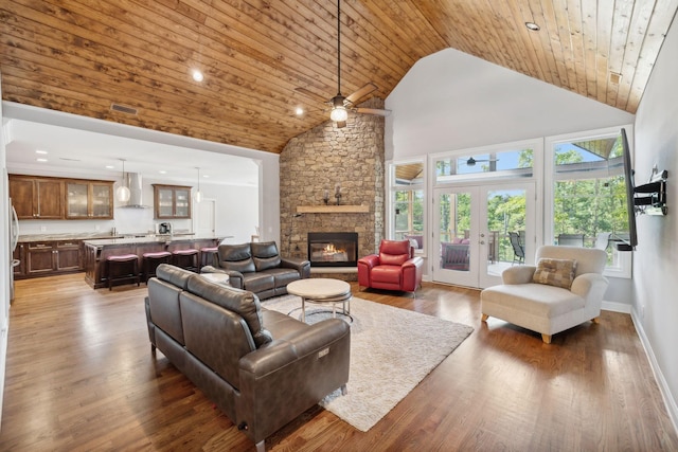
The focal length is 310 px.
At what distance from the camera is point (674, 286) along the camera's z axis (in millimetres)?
2238

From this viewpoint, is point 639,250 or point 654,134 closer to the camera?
point 654,134

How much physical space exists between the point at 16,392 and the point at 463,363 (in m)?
3.80

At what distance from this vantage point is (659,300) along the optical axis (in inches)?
106

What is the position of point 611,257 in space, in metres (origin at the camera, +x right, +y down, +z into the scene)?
(4.00, 0.47, 4.48)

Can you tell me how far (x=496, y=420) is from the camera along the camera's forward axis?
6.91 ft

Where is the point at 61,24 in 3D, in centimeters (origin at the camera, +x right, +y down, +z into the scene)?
(-294, -214, 324)

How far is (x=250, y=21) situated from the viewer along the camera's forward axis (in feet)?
12.7

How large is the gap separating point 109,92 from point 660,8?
5737 mm

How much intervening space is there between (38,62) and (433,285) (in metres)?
6.66

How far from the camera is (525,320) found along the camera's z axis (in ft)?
11.4

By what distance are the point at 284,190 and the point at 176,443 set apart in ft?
18.3

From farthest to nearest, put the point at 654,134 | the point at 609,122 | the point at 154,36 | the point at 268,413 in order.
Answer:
the point at 609,122 → the point at 154,36 → the point at 654,134 → the point at 268,413

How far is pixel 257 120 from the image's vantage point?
589 centimetres

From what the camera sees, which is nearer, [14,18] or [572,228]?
[14,18]

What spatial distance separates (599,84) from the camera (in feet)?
12.2

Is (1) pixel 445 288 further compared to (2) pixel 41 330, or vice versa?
(1) pixel 445 288

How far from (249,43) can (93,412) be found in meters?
4.35

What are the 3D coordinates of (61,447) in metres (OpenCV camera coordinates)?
(-1.71, 1.37, 1.88)

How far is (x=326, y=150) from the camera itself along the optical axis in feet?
22.4

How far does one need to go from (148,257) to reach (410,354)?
5.75 m

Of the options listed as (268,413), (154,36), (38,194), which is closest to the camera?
(268,413)

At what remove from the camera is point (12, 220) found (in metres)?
4.53
